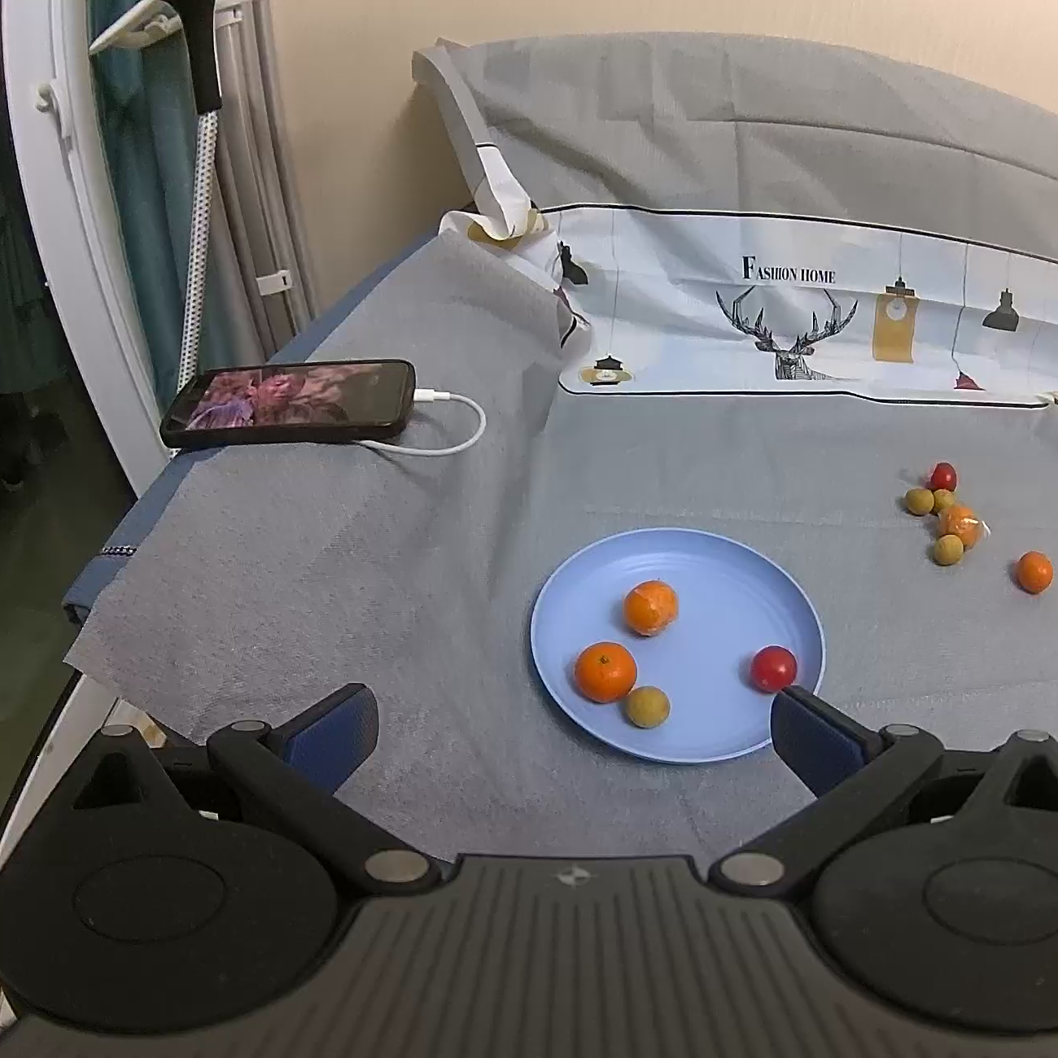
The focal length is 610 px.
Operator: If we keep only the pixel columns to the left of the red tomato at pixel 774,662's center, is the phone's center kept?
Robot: Yes.
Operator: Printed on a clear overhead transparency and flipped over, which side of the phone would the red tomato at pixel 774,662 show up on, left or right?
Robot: Left.
